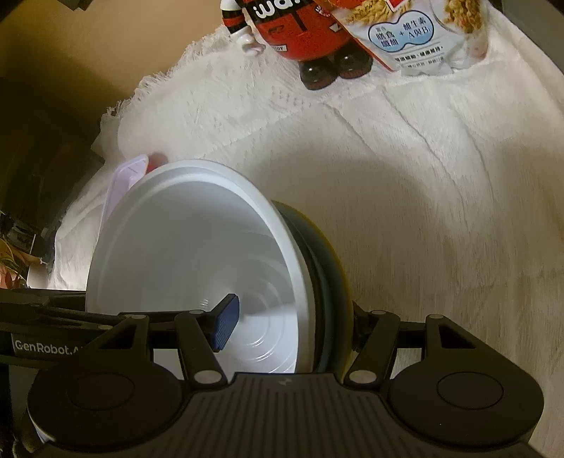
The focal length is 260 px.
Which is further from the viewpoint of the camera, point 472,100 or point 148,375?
point 472,100

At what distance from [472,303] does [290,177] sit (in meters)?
0.186

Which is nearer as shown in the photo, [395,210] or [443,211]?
[443,211]

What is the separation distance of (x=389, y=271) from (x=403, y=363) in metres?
0.063

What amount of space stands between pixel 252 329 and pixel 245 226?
0.202 ft

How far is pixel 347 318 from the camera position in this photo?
0.306 ft

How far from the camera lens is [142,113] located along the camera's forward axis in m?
0.369

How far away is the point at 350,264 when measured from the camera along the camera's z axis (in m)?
0.186

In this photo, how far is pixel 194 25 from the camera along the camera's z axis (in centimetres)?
27.1

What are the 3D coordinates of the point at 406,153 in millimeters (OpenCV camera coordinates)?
(98, -68, 186)

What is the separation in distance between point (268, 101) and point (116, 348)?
0.310 metres

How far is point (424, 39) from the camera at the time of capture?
0.149m

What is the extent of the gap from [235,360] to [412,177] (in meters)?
0.179

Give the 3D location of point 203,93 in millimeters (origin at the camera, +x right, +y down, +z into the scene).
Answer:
(-115, -208, 323)

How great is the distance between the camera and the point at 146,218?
0.131 metres

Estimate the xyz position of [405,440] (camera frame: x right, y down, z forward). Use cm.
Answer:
(2.2, 3.7, 3.3)

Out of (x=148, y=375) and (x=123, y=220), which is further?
(x=123, y=220)

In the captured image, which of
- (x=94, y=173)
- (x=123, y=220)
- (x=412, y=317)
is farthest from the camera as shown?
(x=94, y=173)

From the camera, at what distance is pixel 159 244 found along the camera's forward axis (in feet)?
0.465

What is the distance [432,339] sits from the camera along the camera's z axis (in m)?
0.067

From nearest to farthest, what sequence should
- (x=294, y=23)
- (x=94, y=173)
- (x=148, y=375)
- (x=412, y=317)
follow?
(x=148, y=375)
(x=412, y=317)
(x=294, y=23)
(x=94, y=173)

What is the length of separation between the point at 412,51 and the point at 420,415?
0.251 meters

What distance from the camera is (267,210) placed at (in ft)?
0.283
